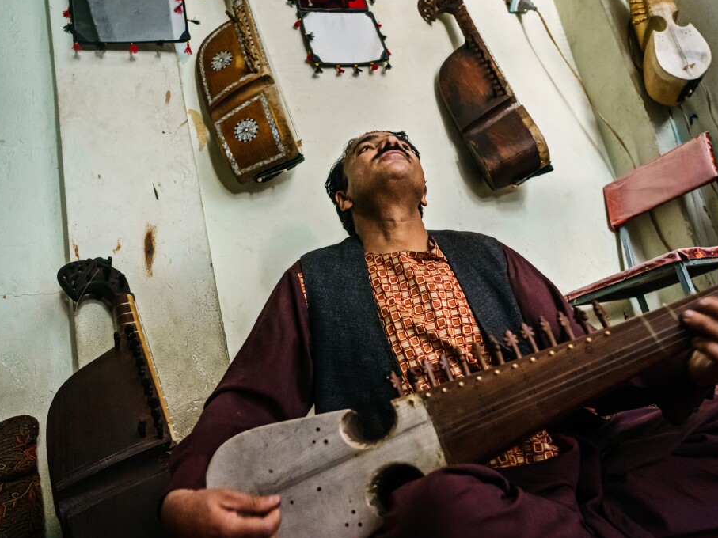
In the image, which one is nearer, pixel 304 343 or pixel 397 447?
pixel 397 447

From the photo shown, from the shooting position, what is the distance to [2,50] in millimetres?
1981

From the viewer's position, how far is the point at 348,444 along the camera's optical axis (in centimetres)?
91

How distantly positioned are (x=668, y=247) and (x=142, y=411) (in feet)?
8.92

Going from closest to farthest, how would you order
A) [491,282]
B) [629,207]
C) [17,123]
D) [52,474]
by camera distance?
[52,474] < [491,282] < [17,123] < [629,207]

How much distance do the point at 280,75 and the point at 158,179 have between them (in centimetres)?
96

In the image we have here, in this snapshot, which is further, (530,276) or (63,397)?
(530,276)

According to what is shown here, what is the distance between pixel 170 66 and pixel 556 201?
2130 mm

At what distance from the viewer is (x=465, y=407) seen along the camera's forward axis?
3.13 ft

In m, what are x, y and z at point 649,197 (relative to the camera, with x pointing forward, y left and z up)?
(2.67, -1.52, 0.38)

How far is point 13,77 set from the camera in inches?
77.1

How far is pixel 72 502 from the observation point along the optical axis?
1175 millimetres

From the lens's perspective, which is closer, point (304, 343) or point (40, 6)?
point (304, 343)

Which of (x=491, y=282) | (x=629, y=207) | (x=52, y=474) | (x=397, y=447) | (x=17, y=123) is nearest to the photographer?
(x=397, y=447)

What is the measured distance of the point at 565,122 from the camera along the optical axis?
3.09 meters

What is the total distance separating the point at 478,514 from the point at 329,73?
2348 mm

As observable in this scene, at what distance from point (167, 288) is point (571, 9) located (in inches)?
124

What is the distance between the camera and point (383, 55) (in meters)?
2.71

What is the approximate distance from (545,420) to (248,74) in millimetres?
1774

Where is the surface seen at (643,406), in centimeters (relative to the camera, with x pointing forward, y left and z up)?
(120, -67, -32)

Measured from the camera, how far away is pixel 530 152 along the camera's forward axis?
8.14 ft

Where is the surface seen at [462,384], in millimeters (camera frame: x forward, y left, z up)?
(973, -199, -222)

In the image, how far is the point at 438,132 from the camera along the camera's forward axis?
275 centimetres
